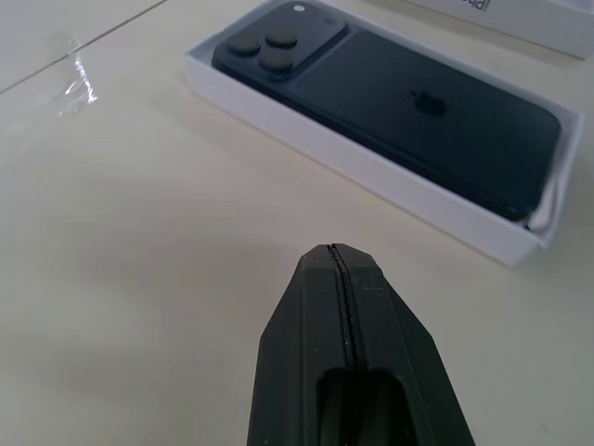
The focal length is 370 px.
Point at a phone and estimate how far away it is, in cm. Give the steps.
Location: (418, 103)
Opposite edges: (248, 25), (548, 175)
Apparent span = √((548 − 248)² + (175 − 25)²) = 335 px
Real span ≈ 16.2 cm
Depth = focal length × real span ÷ apparent span = 370 × 16.2 ÷ 335 = 17.9 cm
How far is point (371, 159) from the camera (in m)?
0.157
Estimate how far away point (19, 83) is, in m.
0.187
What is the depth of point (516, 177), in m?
0.149
